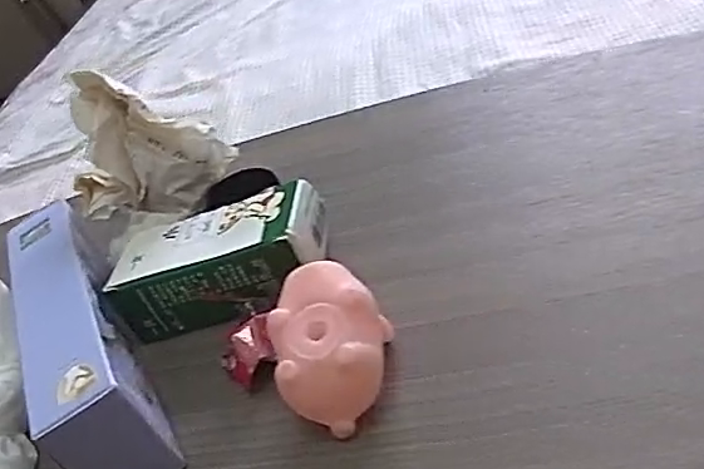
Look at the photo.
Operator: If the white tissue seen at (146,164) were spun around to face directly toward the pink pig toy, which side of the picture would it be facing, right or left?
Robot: right
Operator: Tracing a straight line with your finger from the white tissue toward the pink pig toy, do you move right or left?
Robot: right
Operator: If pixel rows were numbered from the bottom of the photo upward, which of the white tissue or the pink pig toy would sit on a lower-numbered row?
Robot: the pink pig toy
